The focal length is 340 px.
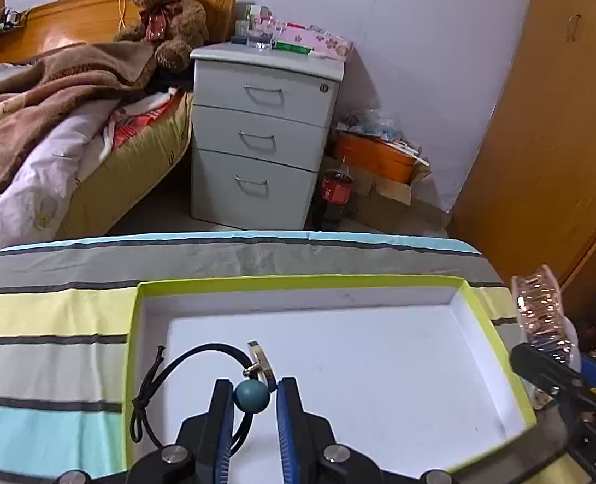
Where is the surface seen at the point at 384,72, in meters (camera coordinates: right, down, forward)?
(0.352, -0.672, 1.171)

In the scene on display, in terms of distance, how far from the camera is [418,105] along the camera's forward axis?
122.0 cm

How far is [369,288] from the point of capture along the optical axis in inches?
10.64

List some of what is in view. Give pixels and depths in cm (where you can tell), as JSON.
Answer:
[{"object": "tray", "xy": [499, 347], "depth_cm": 23.9}, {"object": "striped cloth", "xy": [29, 358], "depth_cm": 17.0}, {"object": "cord bracelet", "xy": [199, 358]}, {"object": "small metal charm", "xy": [260, 358]}]

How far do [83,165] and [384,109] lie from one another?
3.603 ft

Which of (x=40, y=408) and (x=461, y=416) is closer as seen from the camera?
(x=40, y=408)

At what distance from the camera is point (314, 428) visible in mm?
83

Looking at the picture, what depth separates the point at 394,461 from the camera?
0.577 feet

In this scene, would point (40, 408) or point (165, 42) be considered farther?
point (165, 42)

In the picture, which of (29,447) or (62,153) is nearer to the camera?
(29,447)

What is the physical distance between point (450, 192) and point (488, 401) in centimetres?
134.3

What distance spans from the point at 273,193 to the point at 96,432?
930 millimetres

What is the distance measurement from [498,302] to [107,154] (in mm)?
765

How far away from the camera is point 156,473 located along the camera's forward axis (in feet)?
0.180

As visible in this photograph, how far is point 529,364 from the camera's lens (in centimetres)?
14.6

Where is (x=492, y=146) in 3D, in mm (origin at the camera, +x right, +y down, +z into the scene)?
(757, -400, 1116)

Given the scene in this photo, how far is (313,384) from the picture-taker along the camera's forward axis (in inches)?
8.24

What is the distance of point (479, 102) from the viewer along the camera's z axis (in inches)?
45.50
